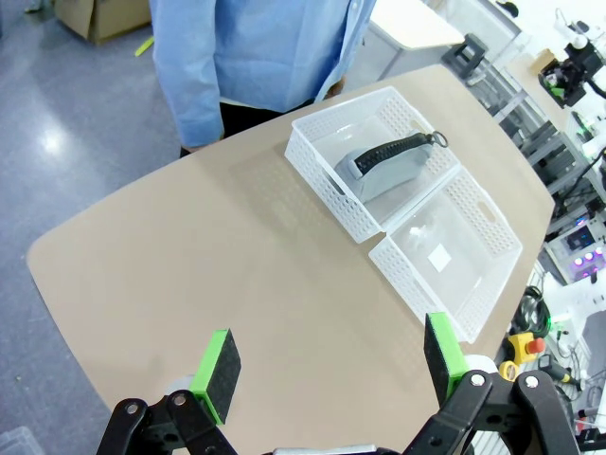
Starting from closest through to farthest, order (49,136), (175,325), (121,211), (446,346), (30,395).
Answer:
(446,346) < (175,325) < (121,211) < (30,395) < (49,136)

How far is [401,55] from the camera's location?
1.236m

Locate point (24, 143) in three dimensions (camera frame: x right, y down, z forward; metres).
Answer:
(-1.352, -0.430, 1.216)

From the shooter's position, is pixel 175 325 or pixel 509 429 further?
pixel 175 325

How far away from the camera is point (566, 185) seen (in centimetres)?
202.9

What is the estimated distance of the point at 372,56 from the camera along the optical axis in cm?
140.8

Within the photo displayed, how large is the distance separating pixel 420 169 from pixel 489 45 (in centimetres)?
358.1

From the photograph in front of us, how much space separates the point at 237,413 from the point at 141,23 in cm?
227.1

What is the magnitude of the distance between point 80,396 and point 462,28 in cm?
448.7

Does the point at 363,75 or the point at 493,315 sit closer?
the point at 493,315

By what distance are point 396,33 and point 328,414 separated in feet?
3.570

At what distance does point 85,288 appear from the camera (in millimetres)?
361

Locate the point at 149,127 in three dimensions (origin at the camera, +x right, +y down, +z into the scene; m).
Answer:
(-0.765, -0.517, 1.515)

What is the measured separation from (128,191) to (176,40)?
0.222m

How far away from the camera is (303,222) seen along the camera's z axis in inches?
20.51

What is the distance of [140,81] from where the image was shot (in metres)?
1.606

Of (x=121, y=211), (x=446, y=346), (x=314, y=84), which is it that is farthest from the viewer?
(x=314, y=84)

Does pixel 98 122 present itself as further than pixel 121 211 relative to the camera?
Yes

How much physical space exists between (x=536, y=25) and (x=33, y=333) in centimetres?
448.5

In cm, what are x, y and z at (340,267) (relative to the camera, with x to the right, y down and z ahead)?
(5.3, 5.2, 51.3)

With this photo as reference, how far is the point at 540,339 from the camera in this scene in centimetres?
68.5

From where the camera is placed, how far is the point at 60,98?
4.543 feet

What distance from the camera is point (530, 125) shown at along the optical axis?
2797mm
